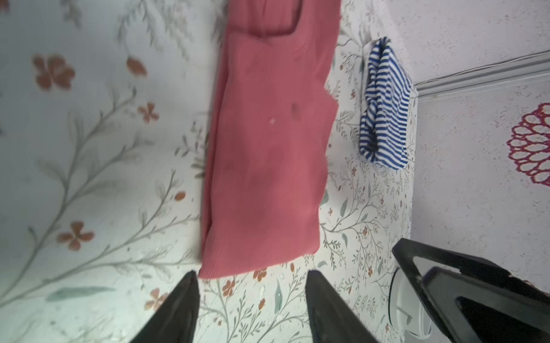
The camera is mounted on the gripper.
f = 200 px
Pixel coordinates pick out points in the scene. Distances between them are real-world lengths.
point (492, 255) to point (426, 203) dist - 6.1 inches.
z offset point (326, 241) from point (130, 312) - 5.8 inches.
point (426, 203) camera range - 24.6 inches.
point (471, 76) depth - 23.0 inches.
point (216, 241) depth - 5.8 inches.
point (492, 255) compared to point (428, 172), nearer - Point (492, 255).
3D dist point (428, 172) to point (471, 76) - 10.1 inches.
